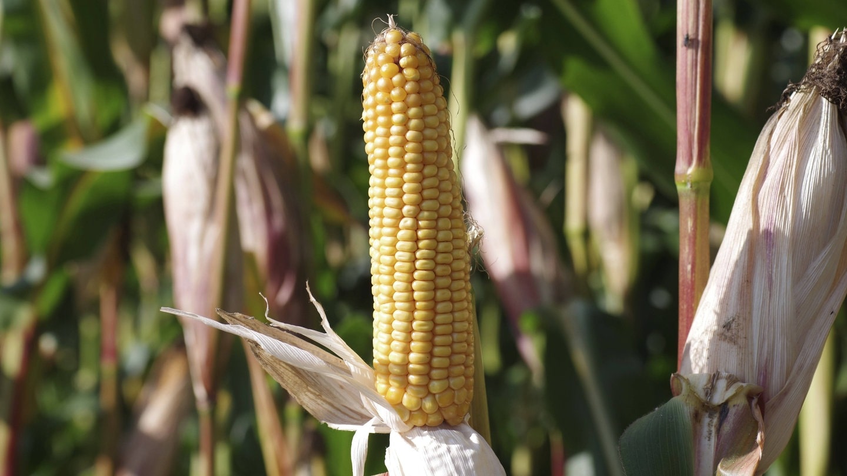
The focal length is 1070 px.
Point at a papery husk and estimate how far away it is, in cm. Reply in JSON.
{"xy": [355, 398], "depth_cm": 46.9}
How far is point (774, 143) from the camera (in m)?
0.47
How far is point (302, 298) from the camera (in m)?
0.70
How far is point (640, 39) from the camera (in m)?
0.67
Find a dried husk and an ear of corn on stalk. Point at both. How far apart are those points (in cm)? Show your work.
Dried husk: at (511, 235), depth ≈ 79.1 cm
Ear of corn on stalk: at (423, 299), depth ≈ 44.6 cm
Offset in the image plane ≈ 7.0 cm
Depth offset = 79.1 - 44.6 = 34.5 cm
Distance = √(offset in the image plane² + depth offset²) = √(7.0² + 34.5²) = 35.2 cm
